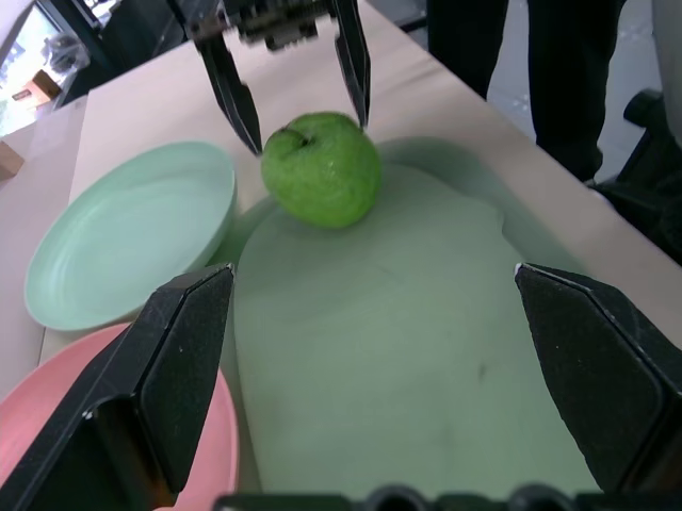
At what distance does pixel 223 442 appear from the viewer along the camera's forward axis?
0.209 meters

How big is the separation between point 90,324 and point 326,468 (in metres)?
0.195

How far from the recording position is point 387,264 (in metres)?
0.252

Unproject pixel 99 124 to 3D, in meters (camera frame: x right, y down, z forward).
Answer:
(-0.313, -0.173, 0.543)

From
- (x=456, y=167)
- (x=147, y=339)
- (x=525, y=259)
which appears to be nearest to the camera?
(x=147, y=339)

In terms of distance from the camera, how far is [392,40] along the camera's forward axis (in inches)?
16.48

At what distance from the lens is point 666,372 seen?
0.061 m

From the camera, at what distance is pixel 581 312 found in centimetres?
7.7

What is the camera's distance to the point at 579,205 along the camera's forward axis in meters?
0.238

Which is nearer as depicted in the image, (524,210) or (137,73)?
(524,210)

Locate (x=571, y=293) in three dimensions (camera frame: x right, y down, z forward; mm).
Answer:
(44, 7, 79)

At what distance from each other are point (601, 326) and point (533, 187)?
0.669ft

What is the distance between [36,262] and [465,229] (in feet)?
1.116

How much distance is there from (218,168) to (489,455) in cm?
29.2

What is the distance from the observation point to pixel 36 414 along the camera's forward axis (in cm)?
25.7

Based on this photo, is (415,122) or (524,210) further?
(415,122)

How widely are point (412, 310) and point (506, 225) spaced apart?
0.245ft

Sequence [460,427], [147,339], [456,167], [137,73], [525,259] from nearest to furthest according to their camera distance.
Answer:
[147,339]
[460,427]
[525,259]
[456,167]
[137,73]

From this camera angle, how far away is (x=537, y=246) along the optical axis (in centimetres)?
22.9

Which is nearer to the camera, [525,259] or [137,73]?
[525,259]

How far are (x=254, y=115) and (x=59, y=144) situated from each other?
1.401 feet

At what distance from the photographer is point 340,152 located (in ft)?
0.774

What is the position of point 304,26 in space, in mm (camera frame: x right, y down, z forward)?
(-20, -131, 237)
